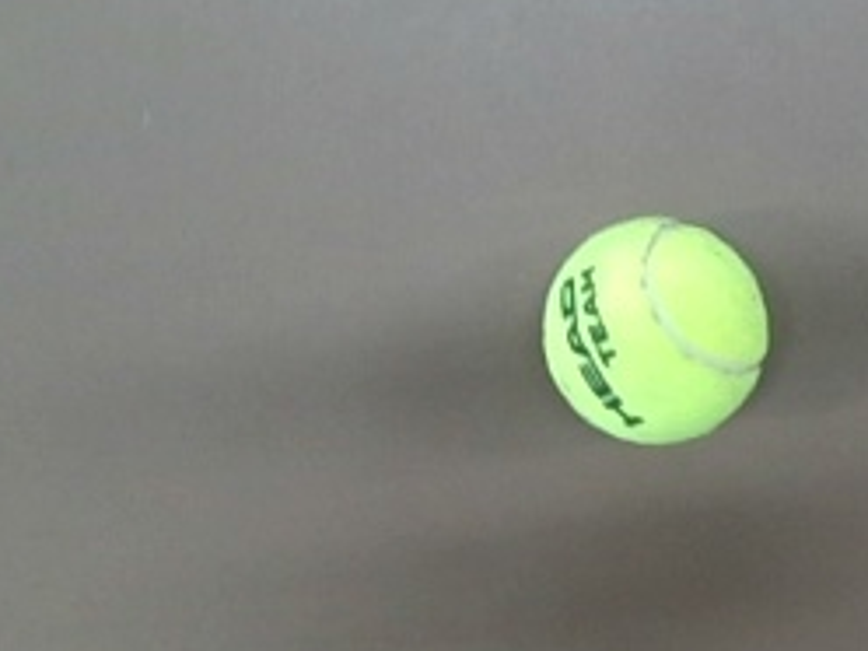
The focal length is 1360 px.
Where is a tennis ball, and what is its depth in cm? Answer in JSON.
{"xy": [656, 323], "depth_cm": 37.5}
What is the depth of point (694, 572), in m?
0.45
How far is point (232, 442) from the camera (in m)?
0.44
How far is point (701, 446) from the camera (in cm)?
44.0
